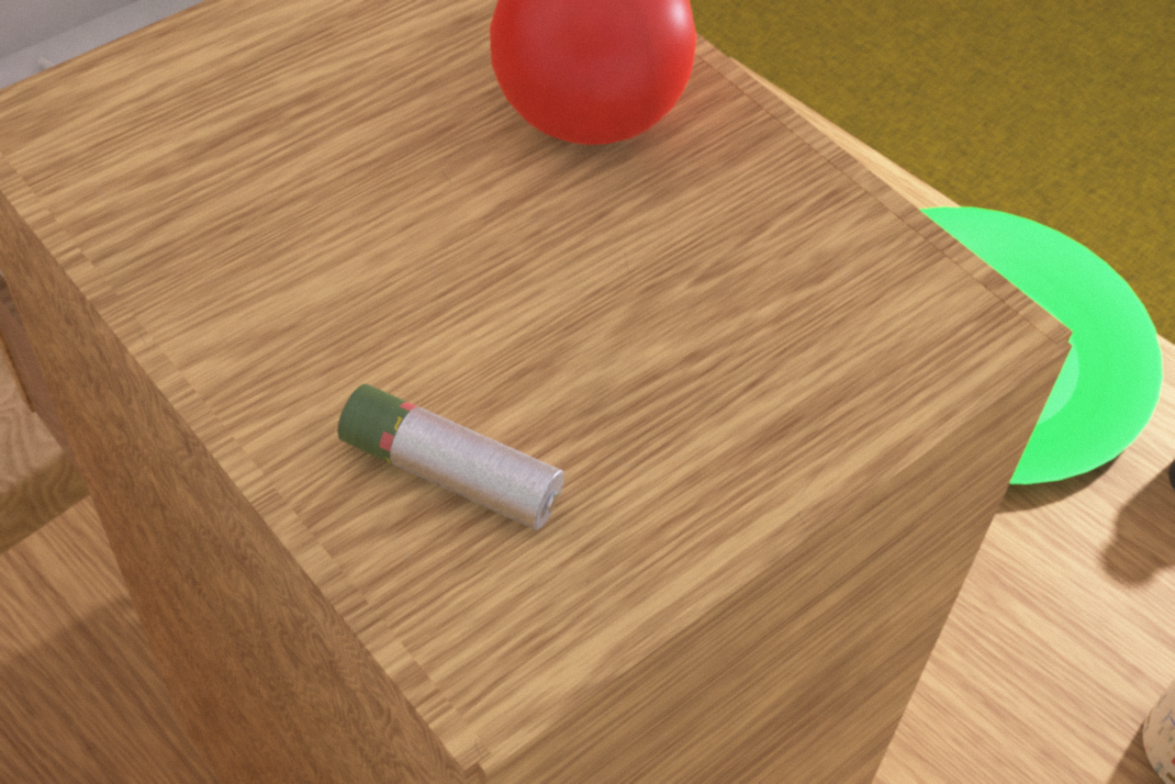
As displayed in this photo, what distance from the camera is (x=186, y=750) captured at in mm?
909

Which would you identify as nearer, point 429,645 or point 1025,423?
point 429,645

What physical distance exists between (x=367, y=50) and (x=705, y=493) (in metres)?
0.222

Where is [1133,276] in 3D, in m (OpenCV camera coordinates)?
(0.735, -0.155, 2.067)

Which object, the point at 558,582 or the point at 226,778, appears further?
the point at 226,778

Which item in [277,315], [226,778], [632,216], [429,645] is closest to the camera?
[429,645]

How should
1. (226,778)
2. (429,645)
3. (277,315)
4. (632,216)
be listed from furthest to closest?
(226,778) → (632,216) → (277,315) → (429,645)

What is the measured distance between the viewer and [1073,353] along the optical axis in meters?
1.116

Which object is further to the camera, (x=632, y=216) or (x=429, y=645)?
(x=632, y=216)

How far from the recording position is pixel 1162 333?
2.007m

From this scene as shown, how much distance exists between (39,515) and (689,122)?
0.895m

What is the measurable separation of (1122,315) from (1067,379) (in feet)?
0.233

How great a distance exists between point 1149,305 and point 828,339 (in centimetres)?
169.4

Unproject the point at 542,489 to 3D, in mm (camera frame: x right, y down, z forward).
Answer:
(-13, 27, 424)

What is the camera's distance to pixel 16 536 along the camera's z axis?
1260 mm

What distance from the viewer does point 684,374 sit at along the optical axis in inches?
18.65

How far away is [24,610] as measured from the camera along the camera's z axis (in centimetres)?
96.2

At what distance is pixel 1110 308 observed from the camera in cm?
113.0

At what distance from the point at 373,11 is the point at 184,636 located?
305 millimetres

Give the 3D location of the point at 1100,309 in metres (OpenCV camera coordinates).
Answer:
(0.378, -0.061, 1.131)

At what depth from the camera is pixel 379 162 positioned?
524mm

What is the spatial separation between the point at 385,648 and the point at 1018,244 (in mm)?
864

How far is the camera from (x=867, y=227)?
0.515 metres
